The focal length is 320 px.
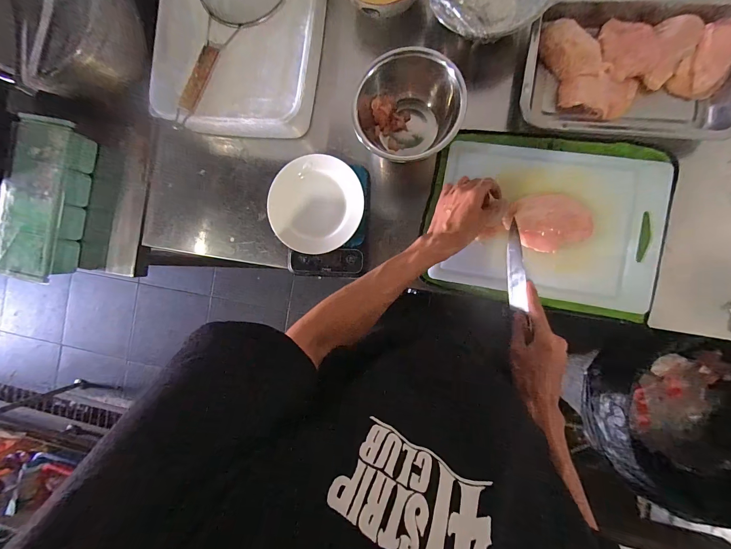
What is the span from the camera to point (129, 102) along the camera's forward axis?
1.990 ft

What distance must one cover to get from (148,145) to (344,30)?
46.2 cm

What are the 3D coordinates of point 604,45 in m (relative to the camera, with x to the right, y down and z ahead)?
(0.384, -0.366, 0.514)

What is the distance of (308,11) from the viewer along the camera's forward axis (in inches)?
20.65

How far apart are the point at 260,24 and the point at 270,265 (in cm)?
41.1

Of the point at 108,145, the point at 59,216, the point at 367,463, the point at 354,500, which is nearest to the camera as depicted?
the point at 354,500

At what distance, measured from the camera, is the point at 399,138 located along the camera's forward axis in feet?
1.916

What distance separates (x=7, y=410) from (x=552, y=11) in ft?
6.943

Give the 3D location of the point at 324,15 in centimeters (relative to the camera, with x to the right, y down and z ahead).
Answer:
(-7.7, -48.4, 59.4)

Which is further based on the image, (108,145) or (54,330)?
(54,330)

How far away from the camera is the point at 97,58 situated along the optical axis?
54.5 cm

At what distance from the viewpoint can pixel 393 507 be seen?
163mm

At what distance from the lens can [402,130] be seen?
0.577 m

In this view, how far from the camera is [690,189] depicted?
55.3 cm

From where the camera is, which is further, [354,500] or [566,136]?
[566,136]

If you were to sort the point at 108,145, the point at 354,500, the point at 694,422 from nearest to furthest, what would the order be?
1. the point at 354,500
2. the point at 108,145
3. the point at 694,422

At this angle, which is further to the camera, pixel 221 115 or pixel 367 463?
pixel 221 115

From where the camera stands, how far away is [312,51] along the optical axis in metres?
0.549

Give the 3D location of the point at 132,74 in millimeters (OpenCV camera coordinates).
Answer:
(-437, -376, 594)

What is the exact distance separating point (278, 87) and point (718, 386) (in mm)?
1304

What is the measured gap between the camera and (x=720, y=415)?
0.863 m

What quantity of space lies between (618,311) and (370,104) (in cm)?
53.3

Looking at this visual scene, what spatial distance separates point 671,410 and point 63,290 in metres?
2.677
